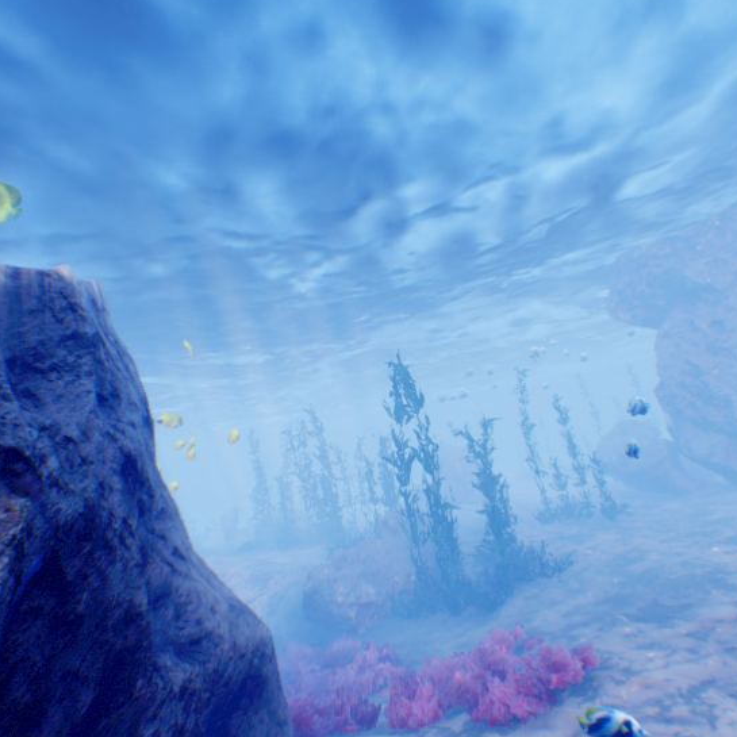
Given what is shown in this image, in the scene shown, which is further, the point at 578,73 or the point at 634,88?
the point at 634,88

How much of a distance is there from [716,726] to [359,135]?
13.7 m

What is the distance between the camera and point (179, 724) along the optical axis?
3.70 meters

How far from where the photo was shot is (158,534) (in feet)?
17.3

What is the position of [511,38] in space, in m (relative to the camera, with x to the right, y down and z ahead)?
(3.31, -7.56, 10.05)

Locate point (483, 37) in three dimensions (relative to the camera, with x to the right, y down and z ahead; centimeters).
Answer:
(262, -747, 991)

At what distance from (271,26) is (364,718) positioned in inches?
524

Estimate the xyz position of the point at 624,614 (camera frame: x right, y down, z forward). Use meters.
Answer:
(5.63, 5.42, 9.13)

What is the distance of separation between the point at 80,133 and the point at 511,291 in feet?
73.0

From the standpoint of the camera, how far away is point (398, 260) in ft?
65.2

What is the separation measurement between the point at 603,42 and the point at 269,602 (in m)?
21.4

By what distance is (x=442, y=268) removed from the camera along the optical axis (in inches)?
848

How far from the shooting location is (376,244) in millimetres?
18120

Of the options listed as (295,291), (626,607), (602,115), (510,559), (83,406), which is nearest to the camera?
(83,406)

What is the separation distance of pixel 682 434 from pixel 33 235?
2699 centimetres

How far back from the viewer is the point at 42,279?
164 inches

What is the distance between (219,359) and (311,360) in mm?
7070

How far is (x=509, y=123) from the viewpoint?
41.5 ft

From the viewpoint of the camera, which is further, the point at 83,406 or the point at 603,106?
the point at 603,106

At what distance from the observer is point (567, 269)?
2458cm

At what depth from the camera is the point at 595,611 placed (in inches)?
388

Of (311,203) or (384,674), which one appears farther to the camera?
(311,203)

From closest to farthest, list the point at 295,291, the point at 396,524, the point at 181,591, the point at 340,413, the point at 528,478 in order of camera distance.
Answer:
1. the point at 181,591
2. the point at 396,524
3. the point at 295,291
4. the point at 528,478
5. the point at 340,413
